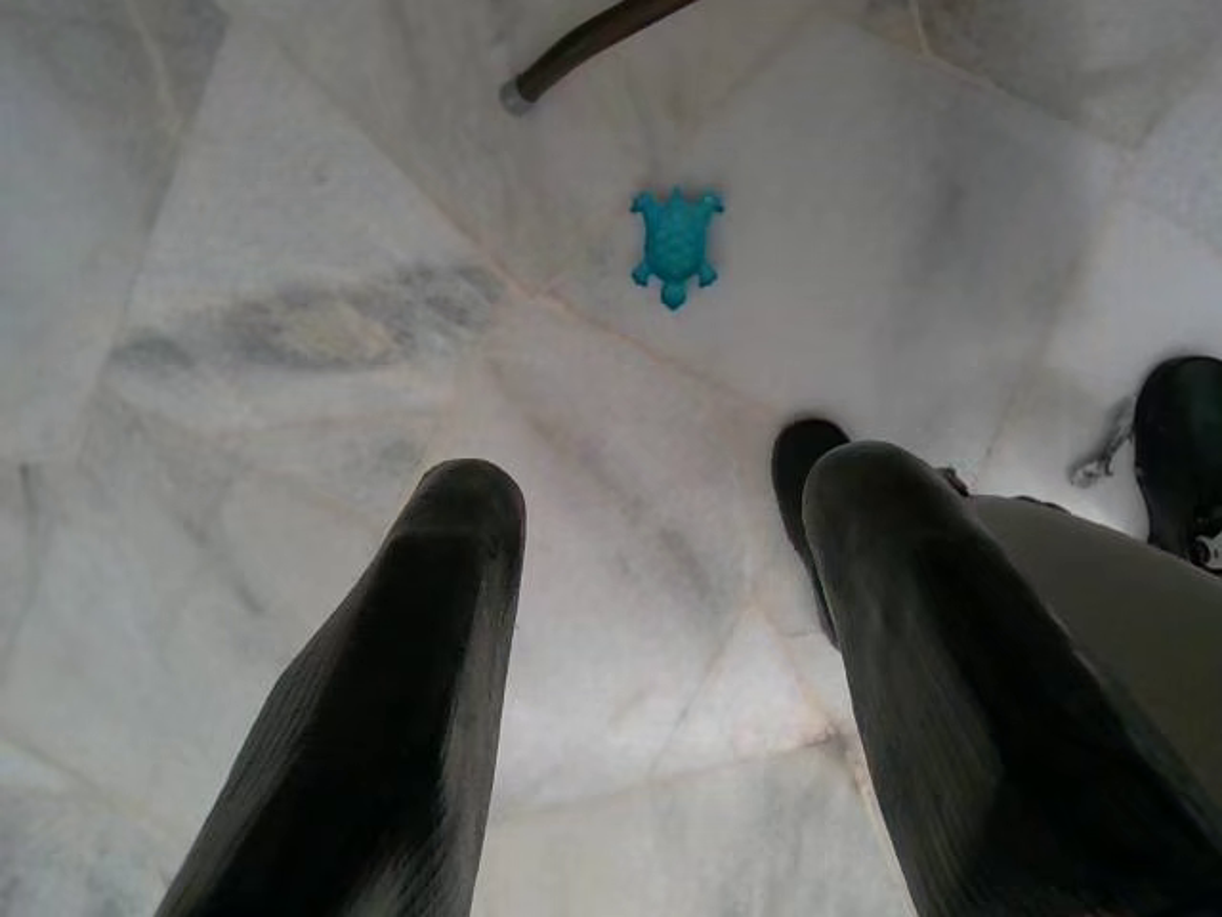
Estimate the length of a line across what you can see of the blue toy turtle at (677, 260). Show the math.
Physical span ≈ 9.2 cm
Edge pixels: (677, 188), (677, 308)
Span in the image = 308 − 188 = 120 px
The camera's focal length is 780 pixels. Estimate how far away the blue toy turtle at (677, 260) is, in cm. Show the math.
Depth = focal length × physical span / span in the image = 780 × 9.2 / 120 = 59.8 cm
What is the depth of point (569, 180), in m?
0.622
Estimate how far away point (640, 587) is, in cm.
65.5
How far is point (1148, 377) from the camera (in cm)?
58.1
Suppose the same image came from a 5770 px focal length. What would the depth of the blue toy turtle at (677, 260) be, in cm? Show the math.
Depth = focal length × physical span / span in the image = 5770 × 9.2 / 120 = 442.4 cm
